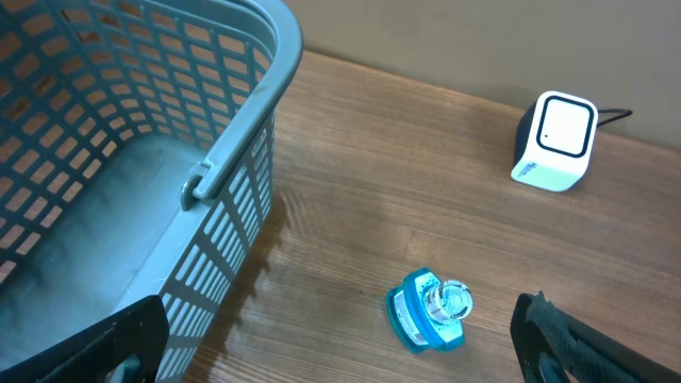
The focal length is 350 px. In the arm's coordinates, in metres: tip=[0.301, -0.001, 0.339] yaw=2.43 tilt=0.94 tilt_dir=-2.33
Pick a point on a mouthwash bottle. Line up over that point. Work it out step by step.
Mouthwash bottle: at (429, 302)
Spot straight below the gripper: (319, 357)
Offset right in the picture ≈ 0.092 m
Offset up in the picture ≈ 0.039 m
Picture right, in the arm's axes = (cos(yaw), sin(yaw)) = (cos(2.43), sin(2.43)) = (-0.757, 0.653)
Picture up, in the arm's axes = (-sin(yaw), cos(yaw)) = (-0.653, -0.757)
Move = offset right × picture right + offset up × picture up = 0.092 × (-0.757, 0.653) + 0.039 × (-0.653, -0.757) = (-0.095, 0.031) m
Target = tip + move = (0.301, -0.001) + (-0.095, 0.031) = (0.206, 0.030) m
Distance to move = √((-0.095)² + 0.031²) = 0.100 m
Lined up before moving (within 0.02 m)? 0.100 ≥ 0.02, so no
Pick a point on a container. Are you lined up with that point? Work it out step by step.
Container: at (96, 70)
Spot straight below the gripper: (319, 357)
Offset right in the picture ≈ -0.259 m
Offset up in the picture ≈ 0.276 m
Picture right, in the arm's axes = (cos(yaw), sin(yaw)) = (cos(2.43), sin(2.43)) = (-0.757, 0.653)
Picture up, in the arm's axes = (-sin(yaw), cos(yaw)) = (-0.653, -0.757)
Move = offset right × picture right + offset up × picture up = -0.259 × (-0.757, 0.653) + 0.276 × (-0.653, -0.757) = (0.016, -0.378) m
Target = tip + move = (0.301, -0.001) + (0.016, -0.378) = (0.317, -0.379) m
Distance to move = √(0.016² + (-0.378)²) = 0.378 m
Lined up (within 0.02 m)? 0.378 ≥ 0.02, so no
